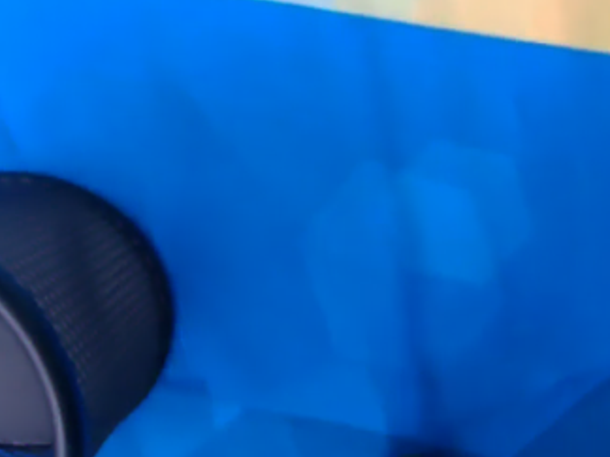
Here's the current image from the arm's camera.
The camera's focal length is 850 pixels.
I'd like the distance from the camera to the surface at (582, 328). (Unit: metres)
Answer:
0.246 m.
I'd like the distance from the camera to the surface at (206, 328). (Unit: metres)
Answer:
0.255 m.
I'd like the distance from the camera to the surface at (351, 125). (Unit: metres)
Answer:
0.244 m.
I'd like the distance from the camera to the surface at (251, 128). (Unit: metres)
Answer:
0.246 m.
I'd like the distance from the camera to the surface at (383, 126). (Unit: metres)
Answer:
0.243 m.
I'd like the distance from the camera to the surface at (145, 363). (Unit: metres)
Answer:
0.238 m.
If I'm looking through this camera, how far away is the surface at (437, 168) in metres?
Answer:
0.243 m.
